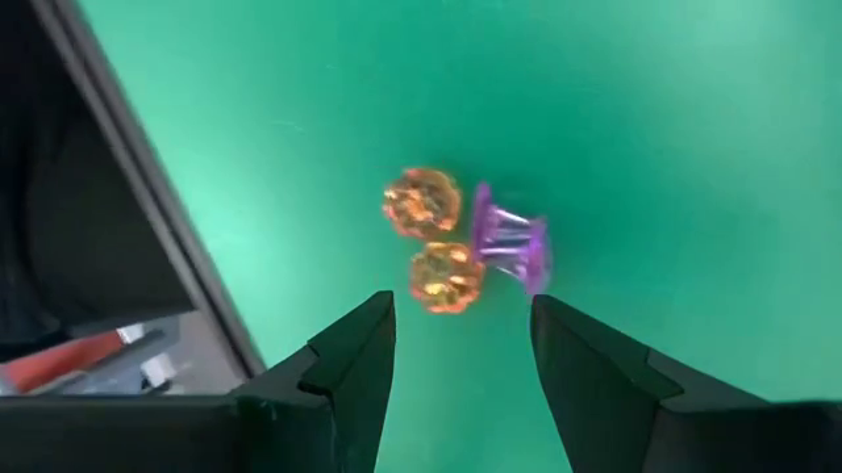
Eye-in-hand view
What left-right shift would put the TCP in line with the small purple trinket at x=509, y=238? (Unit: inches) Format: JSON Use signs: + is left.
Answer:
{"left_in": -0.5}
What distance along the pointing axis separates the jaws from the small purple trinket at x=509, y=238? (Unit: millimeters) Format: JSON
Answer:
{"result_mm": 13}
